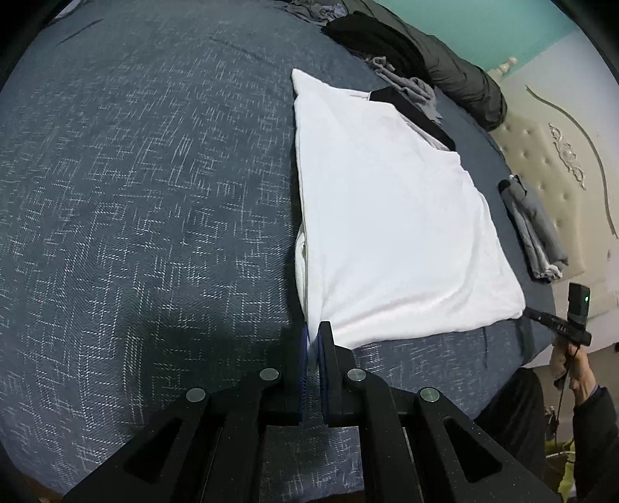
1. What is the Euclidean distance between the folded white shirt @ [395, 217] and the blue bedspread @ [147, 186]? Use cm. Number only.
21.5
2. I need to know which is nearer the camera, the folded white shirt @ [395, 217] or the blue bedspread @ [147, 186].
blue bedspread
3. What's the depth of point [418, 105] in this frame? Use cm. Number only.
49.0
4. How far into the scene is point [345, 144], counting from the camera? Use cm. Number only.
22.5
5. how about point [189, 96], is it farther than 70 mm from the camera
Yes.
